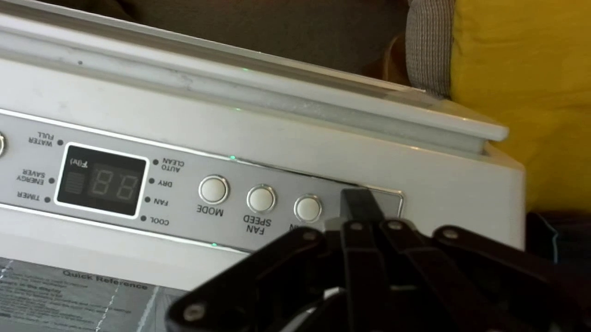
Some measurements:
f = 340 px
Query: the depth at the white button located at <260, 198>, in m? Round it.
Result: About 0.18 metres.
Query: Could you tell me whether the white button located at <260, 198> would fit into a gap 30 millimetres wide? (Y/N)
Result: Y.
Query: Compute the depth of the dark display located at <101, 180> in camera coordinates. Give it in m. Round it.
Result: About 0.18 metres.
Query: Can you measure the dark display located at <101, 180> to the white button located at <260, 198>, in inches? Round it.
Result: About 3 inches.
